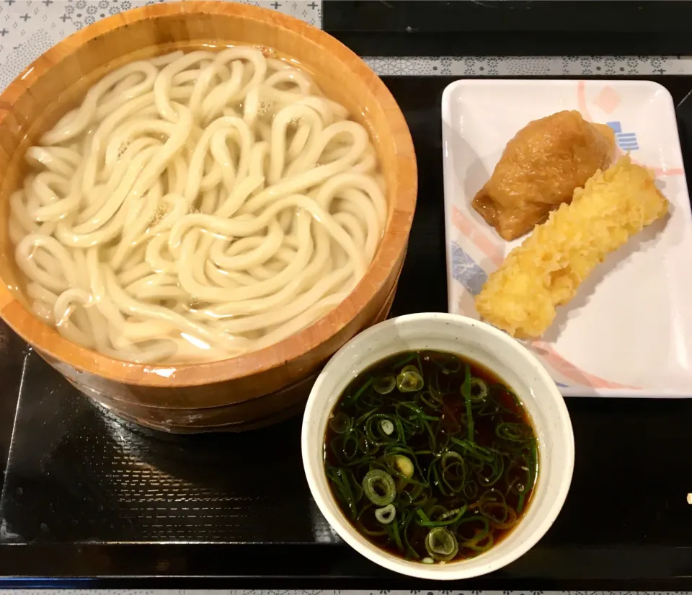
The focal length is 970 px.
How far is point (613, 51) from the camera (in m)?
0.655
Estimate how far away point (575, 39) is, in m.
0.657
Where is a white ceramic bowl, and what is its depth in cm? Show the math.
Location: (487, 356)
Edges: (329, 363), (565, 495)
Apparent size = √((565 − 329)² + (495 − 363)²) = 270 px
True size ≈ 12.3 cm
Depth = focal length × true size / apparent size = 970 × 12.3 / 270 = 44.2 cm
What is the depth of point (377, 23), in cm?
63.9
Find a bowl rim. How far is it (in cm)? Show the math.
Location: (422, 567)
Edges: (303, 453), (573, 464)
Apparent size = √((573 − 303)² + (464 − 453)²) = 270 px
True size ≈ 11.7 cm
Depth = focal length × true size / apparent size = 970 × 11.7 / 270 = 42.0 cm
